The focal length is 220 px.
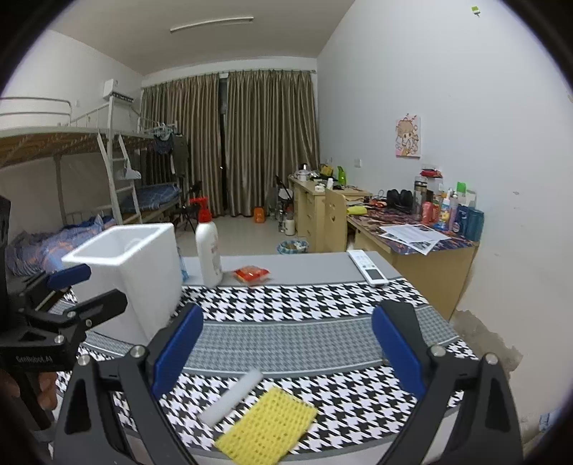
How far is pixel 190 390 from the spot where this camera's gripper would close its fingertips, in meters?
0.23

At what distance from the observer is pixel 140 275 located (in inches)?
10.67

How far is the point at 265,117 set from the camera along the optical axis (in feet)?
11.01

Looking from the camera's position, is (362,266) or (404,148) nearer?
(362,266)

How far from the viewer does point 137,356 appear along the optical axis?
0.06 meters

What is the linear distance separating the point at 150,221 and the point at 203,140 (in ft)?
5.49

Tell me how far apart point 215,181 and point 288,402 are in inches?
152.72

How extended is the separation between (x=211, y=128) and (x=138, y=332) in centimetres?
388.8

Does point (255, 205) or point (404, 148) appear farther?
point (255, 205)

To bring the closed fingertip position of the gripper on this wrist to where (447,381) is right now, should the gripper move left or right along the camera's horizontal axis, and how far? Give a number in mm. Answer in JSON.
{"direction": "right", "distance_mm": 52}

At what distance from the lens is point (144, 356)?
0.06m

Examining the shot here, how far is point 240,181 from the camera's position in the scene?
3.71 meters

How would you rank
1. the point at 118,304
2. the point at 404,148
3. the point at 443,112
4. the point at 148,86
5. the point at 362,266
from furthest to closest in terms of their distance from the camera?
the point at 148,86 > the point at 404,148 > the point at 443,112 > the point at 362,266 > the point at 118,304

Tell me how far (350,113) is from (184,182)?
9.723 ft

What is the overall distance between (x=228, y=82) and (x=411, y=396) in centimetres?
434.5

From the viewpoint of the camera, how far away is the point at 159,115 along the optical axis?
10.036ft

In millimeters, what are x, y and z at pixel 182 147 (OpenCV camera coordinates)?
(-1757, -1615, 3144)

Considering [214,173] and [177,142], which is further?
[214,173]

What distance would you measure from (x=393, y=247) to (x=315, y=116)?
3.57 m

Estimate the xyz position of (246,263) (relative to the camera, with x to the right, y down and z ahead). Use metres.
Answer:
(-0.110, 0.052, 0.591)

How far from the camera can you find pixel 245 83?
3.07 metres

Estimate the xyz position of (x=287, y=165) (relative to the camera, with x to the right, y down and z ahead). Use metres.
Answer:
(0.008, -1.390, 3.709)

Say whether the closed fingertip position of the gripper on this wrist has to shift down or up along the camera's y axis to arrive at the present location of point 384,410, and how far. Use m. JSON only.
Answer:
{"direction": "down", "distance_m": 0.174}

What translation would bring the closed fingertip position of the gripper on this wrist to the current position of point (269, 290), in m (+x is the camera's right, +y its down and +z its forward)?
(-0.040, 0.065, 0.340)

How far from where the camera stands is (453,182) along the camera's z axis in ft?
2.99

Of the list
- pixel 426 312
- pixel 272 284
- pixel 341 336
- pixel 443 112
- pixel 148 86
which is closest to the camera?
pixel 341 336

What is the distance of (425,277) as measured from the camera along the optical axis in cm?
75.9
